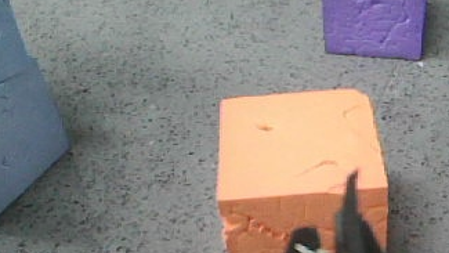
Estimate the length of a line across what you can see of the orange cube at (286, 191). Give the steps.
Real size ≈ 6.2 cm
Edges: (219, 201), (386, 177)
Size in the image = √((386 − 219)² + (201 − 177)²) = 169 px
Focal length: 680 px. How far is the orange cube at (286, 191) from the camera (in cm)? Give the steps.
Distance = focal length × real size / size in the image = 680 × 6.2 / 169 = 24.9 cm
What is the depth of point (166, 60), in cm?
41.8
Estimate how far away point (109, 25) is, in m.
0.45
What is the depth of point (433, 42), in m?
0.42
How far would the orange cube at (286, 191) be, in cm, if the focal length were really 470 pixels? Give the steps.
Distance = focal length × real size / size in the image = 470 × 6.2 / 169 = 17.2 cm
